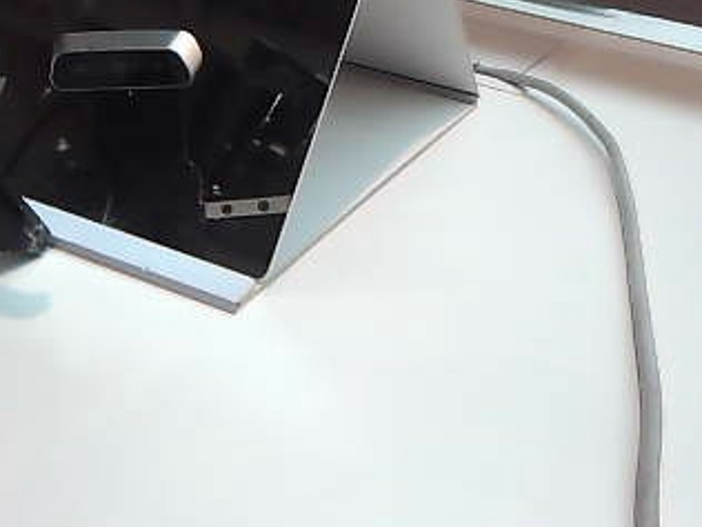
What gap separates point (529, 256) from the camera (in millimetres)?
450

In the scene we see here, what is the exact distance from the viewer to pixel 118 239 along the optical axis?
0.427 m

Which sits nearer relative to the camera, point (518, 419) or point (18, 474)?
point (18, 474)

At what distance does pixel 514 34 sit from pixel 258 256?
38.2cm

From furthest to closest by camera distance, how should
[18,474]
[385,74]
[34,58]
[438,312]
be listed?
[385,74], [34,58], [438,312], [18,474]

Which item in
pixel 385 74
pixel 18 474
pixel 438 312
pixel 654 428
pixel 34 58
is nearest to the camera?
pixel 18 474

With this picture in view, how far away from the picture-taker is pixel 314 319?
397 mm

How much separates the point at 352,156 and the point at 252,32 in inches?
3.95

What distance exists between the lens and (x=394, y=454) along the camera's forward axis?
0.336m

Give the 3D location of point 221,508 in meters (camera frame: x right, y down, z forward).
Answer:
(-0.039, 0.073, 0.309)

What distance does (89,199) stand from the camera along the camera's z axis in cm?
44.9

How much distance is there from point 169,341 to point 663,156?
1.005 feet

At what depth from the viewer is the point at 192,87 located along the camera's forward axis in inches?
17.66

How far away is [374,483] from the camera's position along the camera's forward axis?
0.324 metres

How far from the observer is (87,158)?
0.458 m

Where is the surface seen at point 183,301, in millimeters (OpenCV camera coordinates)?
(-66, 15, 399)

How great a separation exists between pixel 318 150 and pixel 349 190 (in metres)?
0.043

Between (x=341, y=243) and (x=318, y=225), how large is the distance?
0.050 ft

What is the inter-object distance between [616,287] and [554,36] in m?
0.342

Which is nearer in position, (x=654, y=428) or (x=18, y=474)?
(x=18, y=474)

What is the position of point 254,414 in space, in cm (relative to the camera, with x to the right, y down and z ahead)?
(-3.3, 5.1, 34.6)

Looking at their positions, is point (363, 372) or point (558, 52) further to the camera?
point (558, 52)

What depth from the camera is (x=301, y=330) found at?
390 mm
